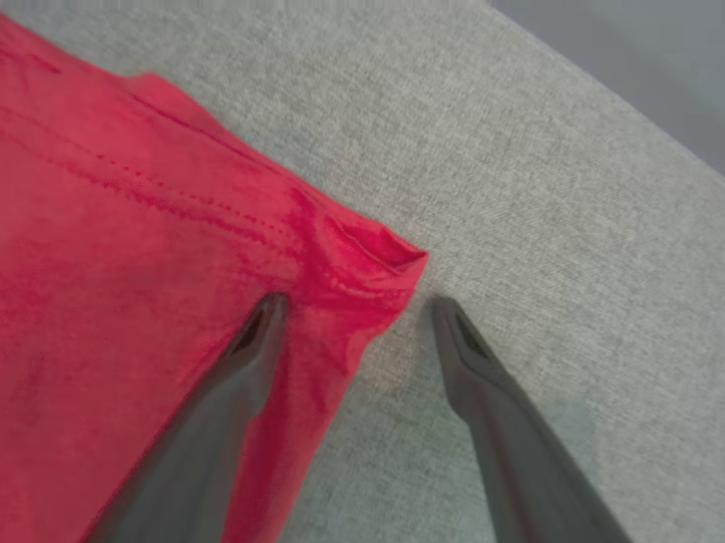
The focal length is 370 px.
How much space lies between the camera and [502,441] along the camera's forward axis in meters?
0.07

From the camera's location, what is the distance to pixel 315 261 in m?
0.09

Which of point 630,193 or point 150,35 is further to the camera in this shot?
point 630,193

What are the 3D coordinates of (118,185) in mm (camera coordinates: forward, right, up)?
(80, -55, 20)

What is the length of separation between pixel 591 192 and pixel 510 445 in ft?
0.23

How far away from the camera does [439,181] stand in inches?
3.68

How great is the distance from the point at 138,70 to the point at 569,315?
0.397 feet

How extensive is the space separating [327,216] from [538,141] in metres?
0.06

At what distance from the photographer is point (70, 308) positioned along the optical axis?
0.08 m

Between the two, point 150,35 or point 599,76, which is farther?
point 599,76

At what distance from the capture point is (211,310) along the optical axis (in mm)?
82

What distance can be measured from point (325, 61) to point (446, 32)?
33mm

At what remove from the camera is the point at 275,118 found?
0.282 ft

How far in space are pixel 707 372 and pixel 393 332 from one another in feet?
0.33

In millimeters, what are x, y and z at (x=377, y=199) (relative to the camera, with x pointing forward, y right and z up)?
(91, 4, 17)

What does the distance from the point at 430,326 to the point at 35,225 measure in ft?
0.31

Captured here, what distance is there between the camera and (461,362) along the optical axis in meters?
0.08

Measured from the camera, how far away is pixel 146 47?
0.263ft

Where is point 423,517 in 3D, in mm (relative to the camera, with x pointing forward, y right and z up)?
(95, 16, -63)

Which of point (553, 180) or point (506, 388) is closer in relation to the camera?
point (506, 388)

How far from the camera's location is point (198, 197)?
0.271 ft
